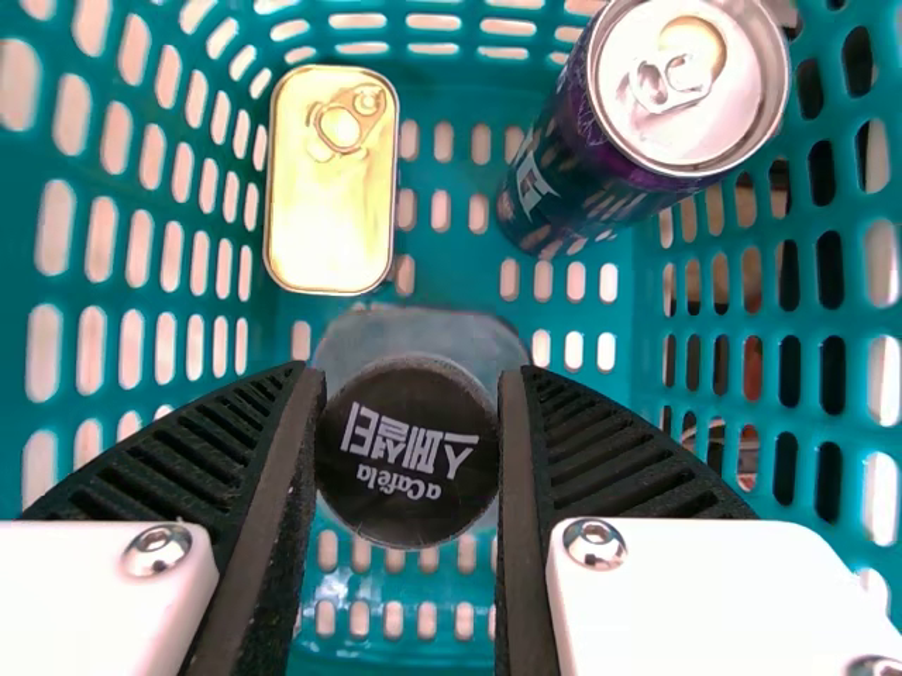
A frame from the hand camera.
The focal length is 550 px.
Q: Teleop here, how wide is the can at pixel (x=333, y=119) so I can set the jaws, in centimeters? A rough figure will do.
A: 6 centimeters
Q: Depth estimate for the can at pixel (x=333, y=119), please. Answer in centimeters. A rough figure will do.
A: 24 centimeters
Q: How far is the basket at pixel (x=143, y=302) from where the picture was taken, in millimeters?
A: 185 millimeters
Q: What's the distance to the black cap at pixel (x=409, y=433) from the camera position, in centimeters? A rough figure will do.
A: 11 centimeters
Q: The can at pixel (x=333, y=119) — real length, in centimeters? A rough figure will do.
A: 10 centimeters
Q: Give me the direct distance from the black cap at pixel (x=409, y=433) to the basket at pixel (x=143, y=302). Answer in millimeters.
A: 125 millimeters
